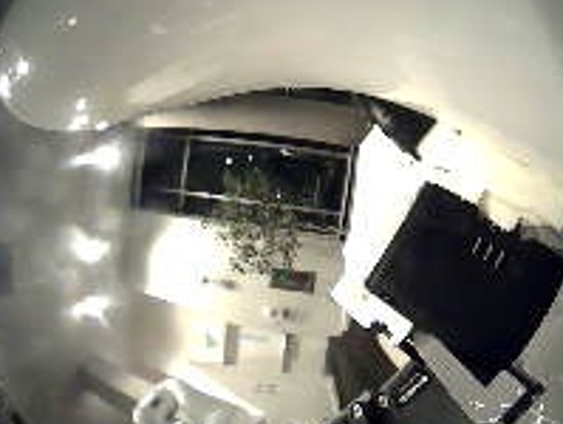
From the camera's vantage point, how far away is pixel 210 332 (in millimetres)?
3314

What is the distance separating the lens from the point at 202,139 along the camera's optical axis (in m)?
3.608

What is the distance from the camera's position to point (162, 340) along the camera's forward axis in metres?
3.321

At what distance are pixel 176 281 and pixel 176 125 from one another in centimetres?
240.4

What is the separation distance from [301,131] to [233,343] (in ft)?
11.310

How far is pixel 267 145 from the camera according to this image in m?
3.486

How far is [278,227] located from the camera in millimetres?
2514

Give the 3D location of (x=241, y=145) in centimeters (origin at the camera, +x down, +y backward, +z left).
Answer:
(-113.7, -365.6, 70.6)

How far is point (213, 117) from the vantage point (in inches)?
106.89

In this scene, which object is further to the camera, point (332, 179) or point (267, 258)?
point (332, 179)

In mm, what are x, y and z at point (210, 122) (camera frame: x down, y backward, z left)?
(-1171, -2737, 974)

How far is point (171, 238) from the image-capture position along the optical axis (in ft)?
11.490

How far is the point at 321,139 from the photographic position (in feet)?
8.724

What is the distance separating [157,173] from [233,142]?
5.155 feet

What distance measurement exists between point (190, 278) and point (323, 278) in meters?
2.158

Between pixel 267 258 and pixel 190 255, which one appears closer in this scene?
pixel 267 258

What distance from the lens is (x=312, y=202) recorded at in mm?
3546

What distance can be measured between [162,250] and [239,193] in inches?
78.41

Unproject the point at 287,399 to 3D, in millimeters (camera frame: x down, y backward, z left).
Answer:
(3190, -2943, 50)

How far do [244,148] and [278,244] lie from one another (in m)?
1.991
